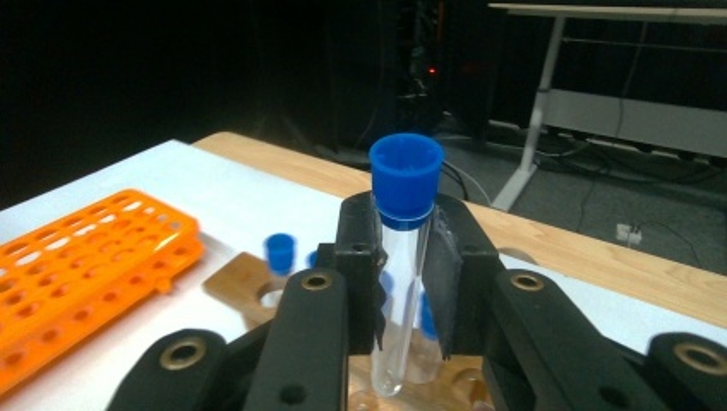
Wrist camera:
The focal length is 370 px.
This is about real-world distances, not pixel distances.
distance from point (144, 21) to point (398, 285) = 57.1 inches
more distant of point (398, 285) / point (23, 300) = point (23, 300)
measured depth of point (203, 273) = 14.0 inches
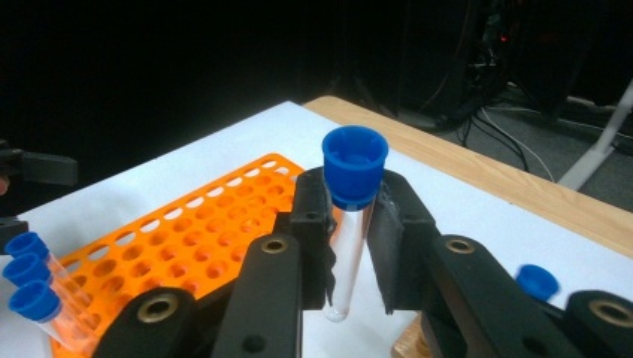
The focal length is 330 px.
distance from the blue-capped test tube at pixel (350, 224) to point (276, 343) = 1.6 inches
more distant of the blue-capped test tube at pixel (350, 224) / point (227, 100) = point (227, 100)
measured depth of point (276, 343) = 1.7 inches
